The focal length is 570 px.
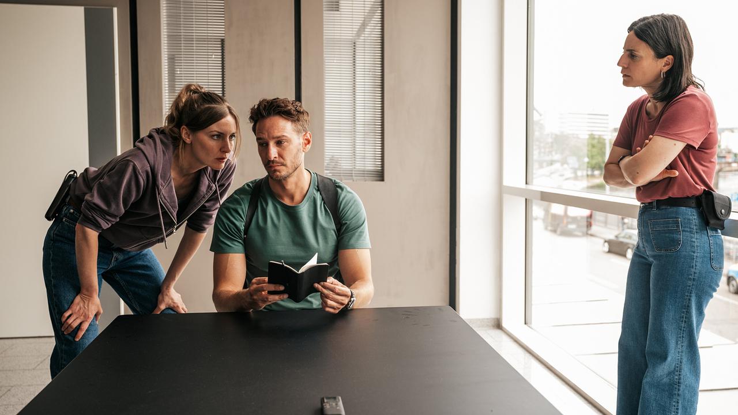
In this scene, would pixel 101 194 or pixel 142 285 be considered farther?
pixel 142 285

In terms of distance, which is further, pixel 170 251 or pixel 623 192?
pixel 170 251

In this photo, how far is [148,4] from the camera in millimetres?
3727

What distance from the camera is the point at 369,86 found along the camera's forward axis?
3967mm

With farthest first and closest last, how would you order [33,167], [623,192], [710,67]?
[33,167], [623,192], [710,67]

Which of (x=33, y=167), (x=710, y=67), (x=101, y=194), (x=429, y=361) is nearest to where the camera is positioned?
(x=429, y=361)

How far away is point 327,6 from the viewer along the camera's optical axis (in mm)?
3904

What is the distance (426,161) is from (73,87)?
240 centimetres

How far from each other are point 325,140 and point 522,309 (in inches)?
72.4

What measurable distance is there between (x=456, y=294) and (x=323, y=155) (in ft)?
4.45

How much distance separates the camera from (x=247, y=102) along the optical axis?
3824mm

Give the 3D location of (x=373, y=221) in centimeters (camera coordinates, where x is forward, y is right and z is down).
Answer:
(399, 3, 10)

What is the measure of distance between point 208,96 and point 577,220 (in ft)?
7.37

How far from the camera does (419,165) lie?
4.00 metres

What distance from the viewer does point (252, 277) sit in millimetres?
2027

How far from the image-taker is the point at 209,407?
1.03 meters

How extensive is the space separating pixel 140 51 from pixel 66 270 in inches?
86.2

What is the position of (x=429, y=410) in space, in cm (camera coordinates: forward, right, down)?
(102, 11, 37)

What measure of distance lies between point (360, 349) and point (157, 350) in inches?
18.6

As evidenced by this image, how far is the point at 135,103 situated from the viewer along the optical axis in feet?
12.4

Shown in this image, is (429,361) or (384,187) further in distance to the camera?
(384,187)

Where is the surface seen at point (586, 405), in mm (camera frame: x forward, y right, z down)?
(2674, 1024, 935)

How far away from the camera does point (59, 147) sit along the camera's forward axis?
3707 millimetres
